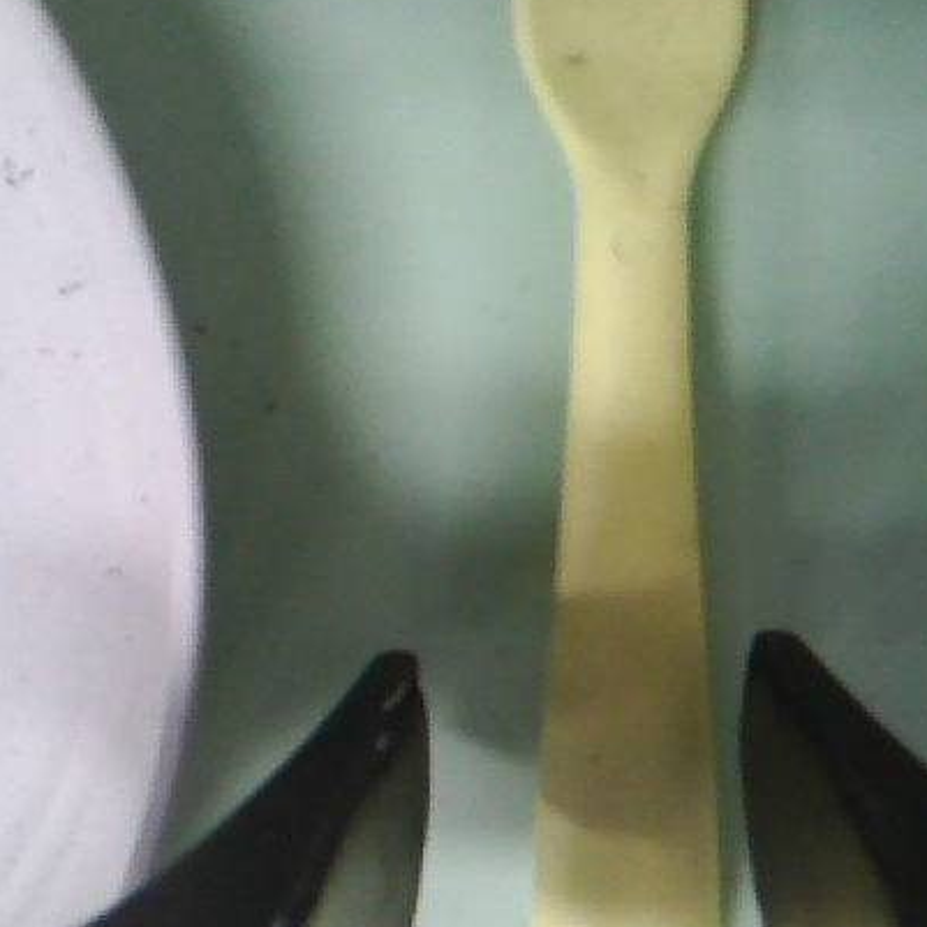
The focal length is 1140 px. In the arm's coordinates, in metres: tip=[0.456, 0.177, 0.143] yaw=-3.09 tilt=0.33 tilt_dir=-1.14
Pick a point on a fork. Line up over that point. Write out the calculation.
Fork: at (629, 470)
Where the gripper would land: (620, 698)
Offset right in the image ≈ 0.001 m
Offset up in the image ≈ 0.026 m
Image right, in the arm's axes = (cos(yaw), sin(yaw)) = (cos(-3.09), sin(-3.09)) = (-0.999, -0.052)
Image up, in the arm's axes = (-sin(yaw), cos(yaw)) = (0.052, -0.999)
Move = offset right × image right + offset up × image up = 0.001 × (-0.999, -0.052) + 0.026 × (0.052, -0.999) = (0.000, -0.026) m
New position = tip + move = (0.456, 0.177) + (0.000, -0.026) = (0.456, 0.151) m
Distance to move = √(0.000² + (-0.026)²) = 0.026 m
Lined up before moving (within 0.02 m)? 0.026 ≥ 0.02, so no
